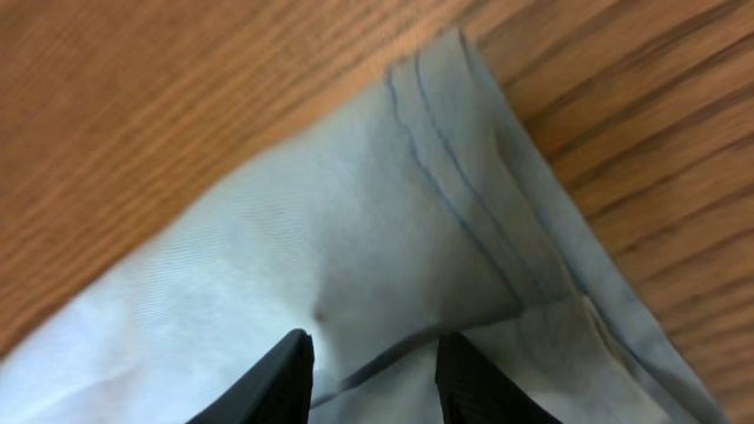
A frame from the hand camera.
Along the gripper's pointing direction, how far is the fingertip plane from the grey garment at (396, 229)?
Roughly 2.5 centimetres ahead of the tips.

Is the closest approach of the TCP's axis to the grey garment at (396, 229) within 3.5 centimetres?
yes

